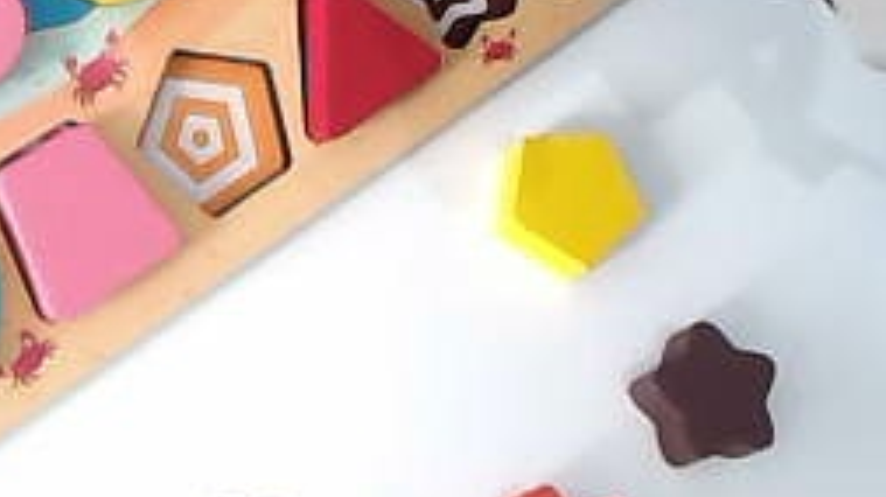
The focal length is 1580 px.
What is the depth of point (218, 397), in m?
0.35
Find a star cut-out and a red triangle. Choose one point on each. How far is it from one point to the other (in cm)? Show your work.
Star cut-out: at (702, 400), depth ≈ 37.2 cm
Red triangle: at (365, 61), depth ≈ 35.7 cm
Gap across the image ≈ 11.1 cm
Depth gap = 37.2 − 35.7 = 1.5 cm
Distance = √(gap across the image² + depth gap²) = √(11.1² + 1.5²) = 11.2 cm
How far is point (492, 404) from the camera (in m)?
0.37
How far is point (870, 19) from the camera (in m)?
0.25
